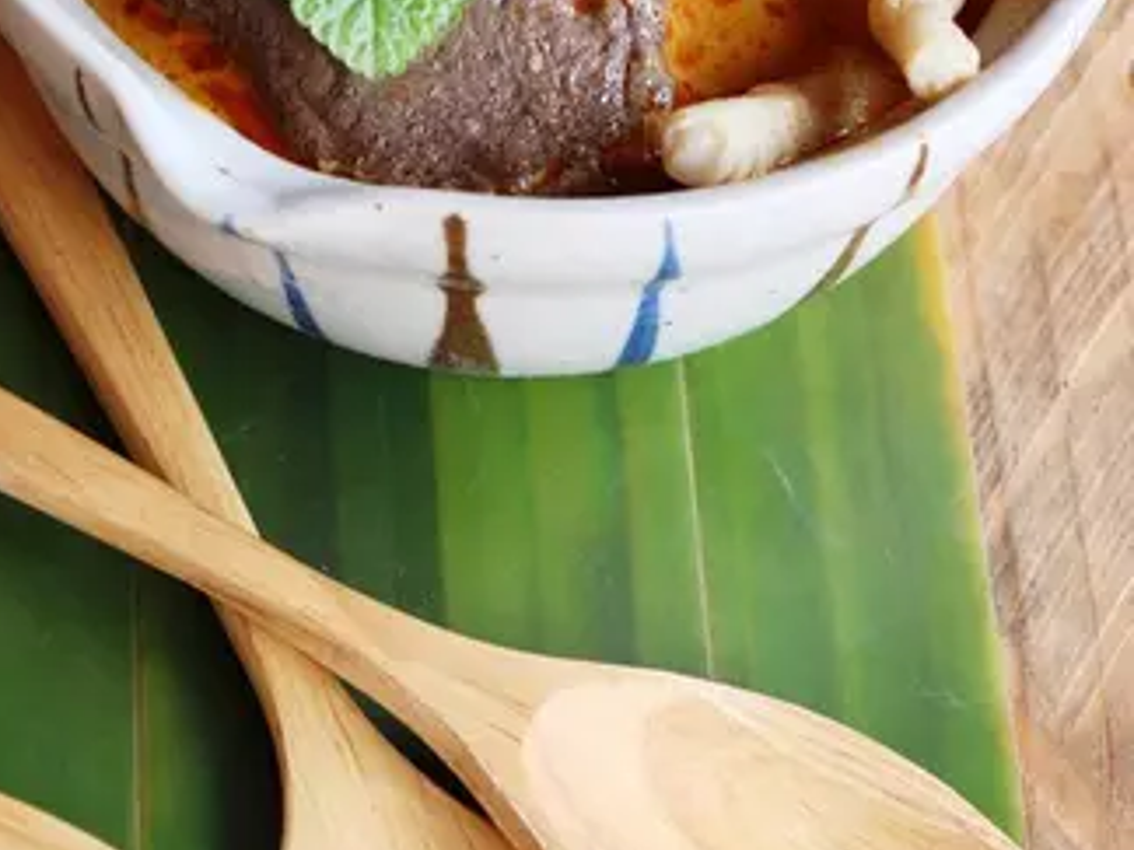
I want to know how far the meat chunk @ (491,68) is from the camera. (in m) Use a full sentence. The camera is separated from the meat chunk @ (491,68) by 0.46 m.
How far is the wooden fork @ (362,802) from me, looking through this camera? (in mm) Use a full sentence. Seen from the camera, the wooden fork @ (362,802) lies at a depth of 451 mm.
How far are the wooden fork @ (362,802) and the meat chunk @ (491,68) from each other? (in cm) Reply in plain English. Straight-line distance, the wooden fork @ (362,802) to the meat chunk @ (491,68): 9 cm.
